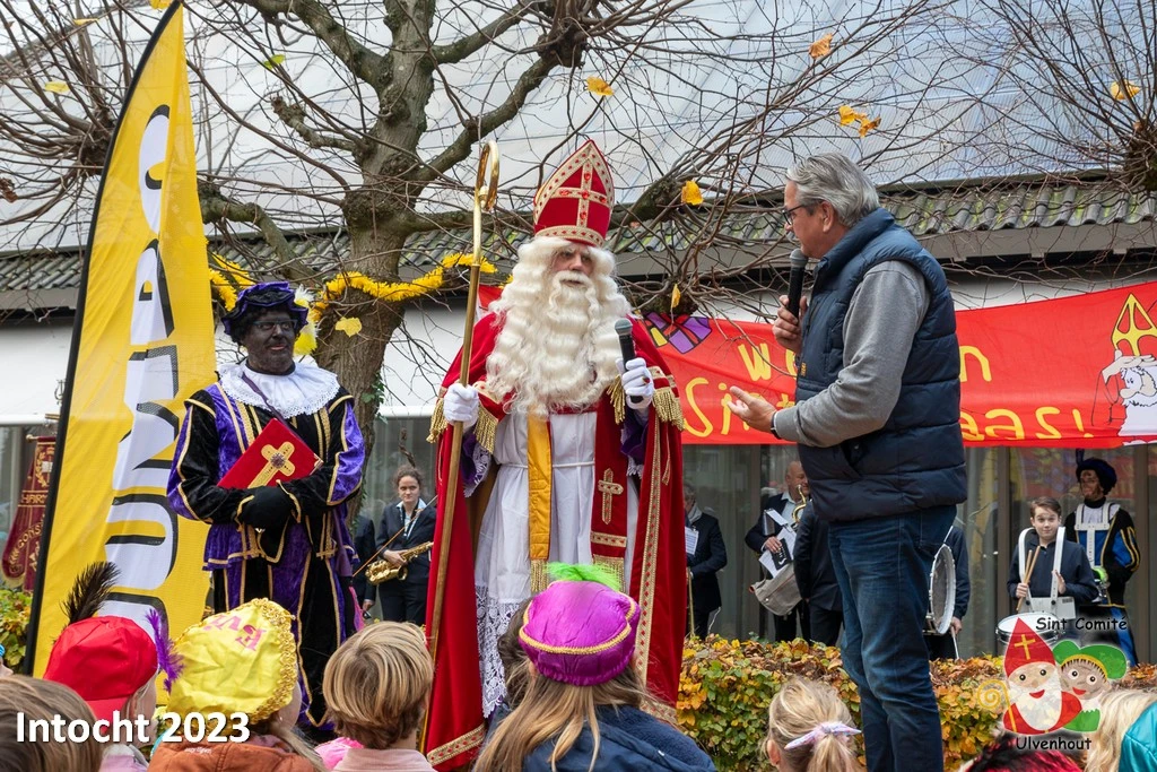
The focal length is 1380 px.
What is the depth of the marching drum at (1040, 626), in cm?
385.0
